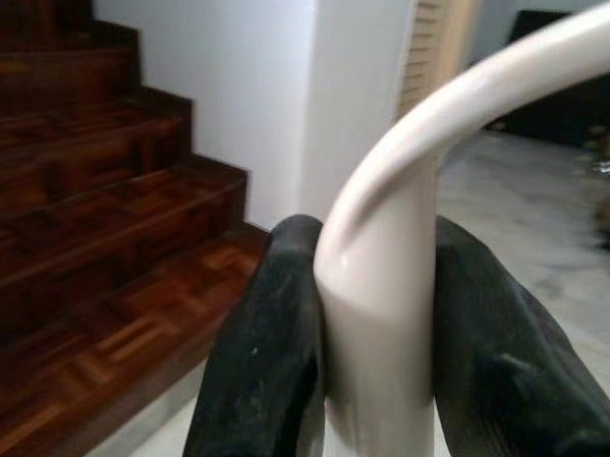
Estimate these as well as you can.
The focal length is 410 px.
Which is farther from the spot the photo was taken from, point <170, 397> or point <430, 253>? Answer: Point <170, 397> lies farther out.
What depth does the camera see point <97, 251> at? Answer: About 90.9 cm.
What's the z-distance of point <33, 162> from the camera? Answer: Around 94.1 cm.
Point <383, 341> is how far from the camera? Answer: 6.7 cm.
Could you estimate how far point <295, 144> is from the camera? Answer: Around 101.0 cm.
Estimate how far from the lens point <46, 411> is. Answer: Close to 76.5 cm.
